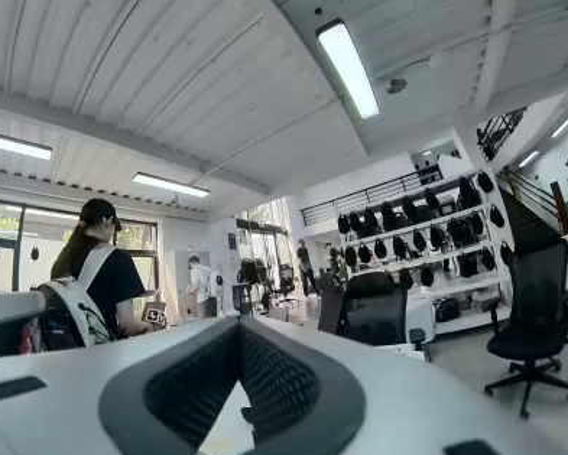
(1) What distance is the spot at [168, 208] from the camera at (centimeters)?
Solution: Close to 422.7 centimeters.
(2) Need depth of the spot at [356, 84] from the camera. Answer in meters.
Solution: Close to 1.606 meters.
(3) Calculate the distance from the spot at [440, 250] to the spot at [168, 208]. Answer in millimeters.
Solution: About 4759 millimeters.
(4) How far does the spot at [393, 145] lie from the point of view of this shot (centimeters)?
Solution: That's 319.9 centimeters.
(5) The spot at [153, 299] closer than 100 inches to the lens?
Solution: nope
